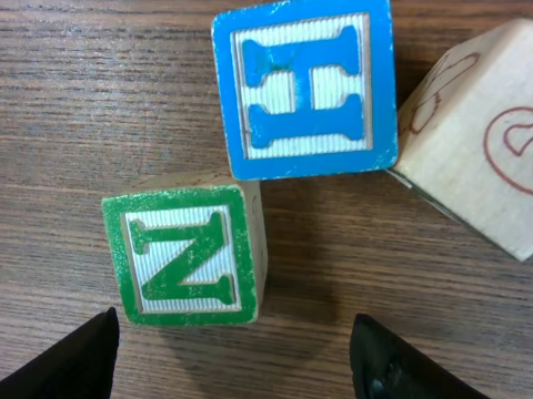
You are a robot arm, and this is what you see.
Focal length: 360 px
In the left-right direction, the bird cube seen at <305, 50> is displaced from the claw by 1.2 centimetres to the right.
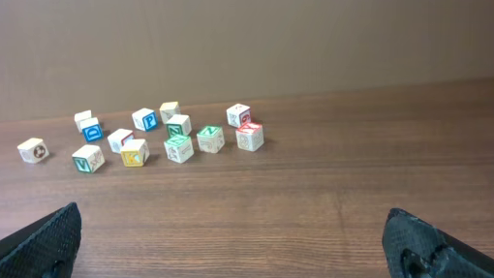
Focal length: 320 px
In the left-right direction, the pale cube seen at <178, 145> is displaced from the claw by 8.0 centimetres to the left.
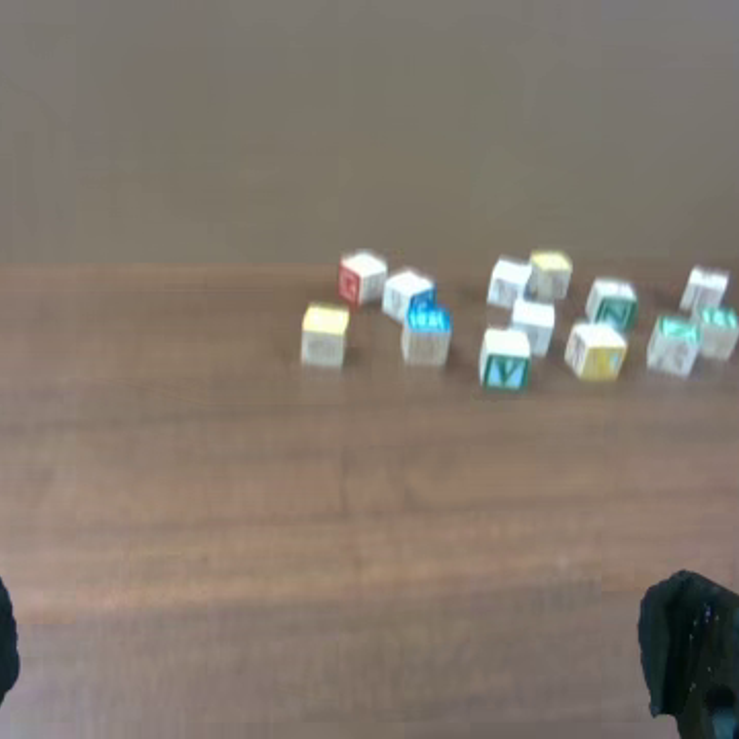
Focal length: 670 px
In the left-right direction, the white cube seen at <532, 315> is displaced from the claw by 14.6 centimetres to the right.
